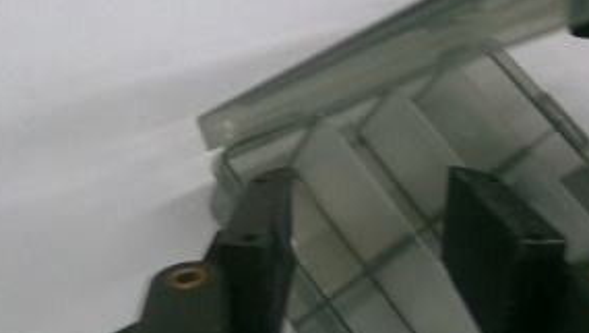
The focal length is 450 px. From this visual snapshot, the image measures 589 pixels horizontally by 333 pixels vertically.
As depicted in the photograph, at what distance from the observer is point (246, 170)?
0.551ft

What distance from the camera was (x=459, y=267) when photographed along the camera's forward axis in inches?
3.77

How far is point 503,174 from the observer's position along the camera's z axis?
23.7 cm

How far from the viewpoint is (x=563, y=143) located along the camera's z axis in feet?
0.830

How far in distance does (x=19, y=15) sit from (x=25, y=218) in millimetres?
103

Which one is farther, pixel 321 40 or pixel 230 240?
pixel 321 40

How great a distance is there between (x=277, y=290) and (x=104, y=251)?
115 mm

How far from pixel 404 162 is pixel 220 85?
101 millimetres

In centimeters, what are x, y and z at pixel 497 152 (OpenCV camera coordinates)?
(11.0, -0.8, 23.7)

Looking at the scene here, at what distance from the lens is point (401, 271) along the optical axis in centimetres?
18.4

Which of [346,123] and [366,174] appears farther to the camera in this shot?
[346,123]

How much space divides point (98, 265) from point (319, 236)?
0.092 m

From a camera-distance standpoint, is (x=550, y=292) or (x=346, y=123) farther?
(x=346, y=123)

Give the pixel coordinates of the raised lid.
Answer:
[404, 44]

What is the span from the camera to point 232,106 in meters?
0.210

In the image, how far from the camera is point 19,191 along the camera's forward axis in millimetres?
175

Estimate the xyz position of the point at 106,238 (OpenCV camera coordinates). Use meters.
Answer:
(-0.072, 0.028, 0.175)

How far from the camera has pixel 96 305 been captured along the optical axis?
0.162 m
